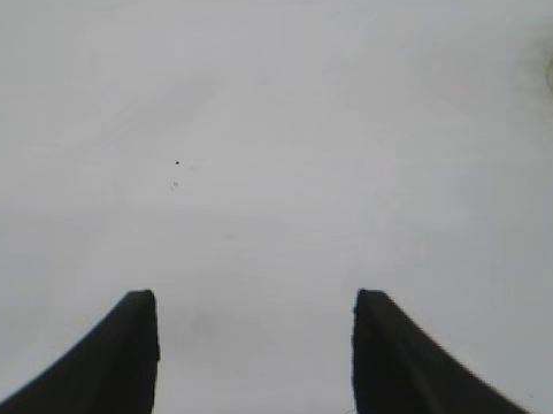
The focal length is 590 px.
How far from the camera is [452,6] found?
541 mm

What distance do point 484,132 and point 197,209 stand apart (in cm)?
22.4

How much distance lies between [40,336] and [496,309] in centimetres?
28.2

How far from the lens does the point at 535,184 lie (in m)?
0.43

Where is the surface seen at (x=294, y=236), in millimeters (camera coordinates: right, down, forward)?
(12, 20, 406)

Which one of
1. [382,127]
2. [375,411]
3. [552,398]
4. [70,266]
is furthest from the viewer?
[382,127]

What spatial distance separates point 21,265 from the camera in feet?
1.30

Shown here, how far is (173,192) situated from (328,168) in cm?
11.5

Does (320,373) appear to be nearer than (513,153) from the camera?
Yes

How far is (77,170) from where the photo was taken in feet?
1.44

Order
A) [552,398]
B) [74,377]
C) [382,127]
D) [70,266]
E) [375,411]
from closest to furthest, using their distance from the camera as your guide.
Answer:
[74,377]
[375,411]
[552,398]
[70,266]
[382,127]

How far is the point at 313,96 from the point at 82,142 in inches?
7.33

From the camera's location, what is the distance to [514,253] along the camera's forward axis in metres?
0.40

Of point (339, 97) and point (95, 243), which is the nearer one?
point (95, 243)

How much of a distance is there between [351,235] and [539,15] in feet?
0.95

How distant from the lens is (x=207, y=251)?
0.40 m

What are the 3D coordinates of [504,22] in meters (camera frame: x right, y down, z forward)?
(0.199, -0.161, 0.527)

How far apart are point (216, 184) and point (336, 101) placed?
12.3 centimetres

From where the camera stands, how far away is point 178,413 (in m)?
0.34

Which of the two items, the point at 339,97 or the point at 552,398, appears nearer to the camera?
the point at 552,398

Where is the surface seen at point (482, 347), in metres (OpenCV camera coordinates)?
(0.122, 0.083, 0.360)

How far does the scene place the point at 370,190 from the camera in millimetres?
427

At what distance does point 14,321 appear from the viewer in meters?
0.37
